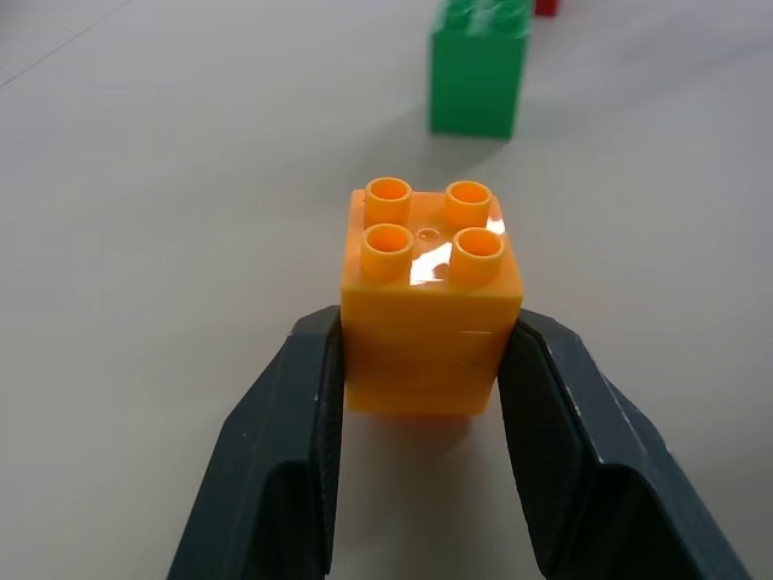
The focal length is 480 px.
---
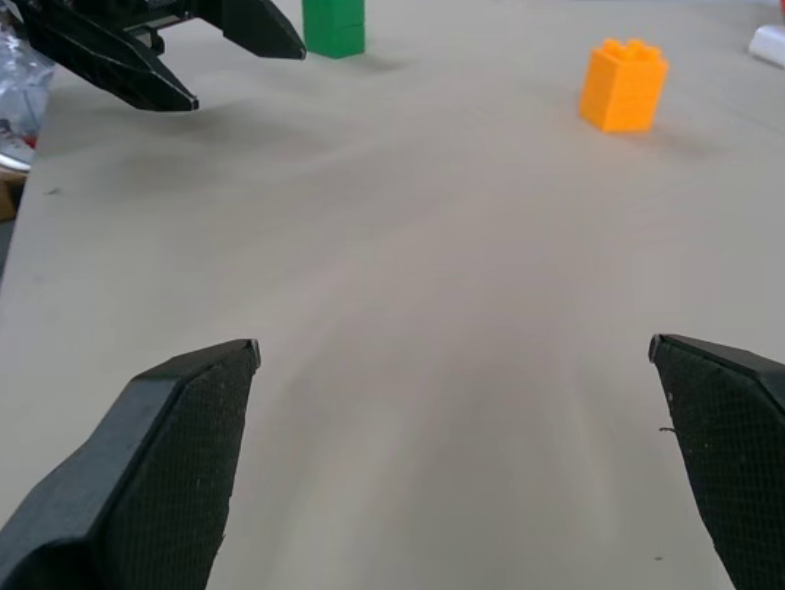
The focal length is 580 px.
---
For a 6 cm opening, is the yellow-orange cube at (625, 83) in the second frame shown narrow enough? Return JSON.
{"result": true}

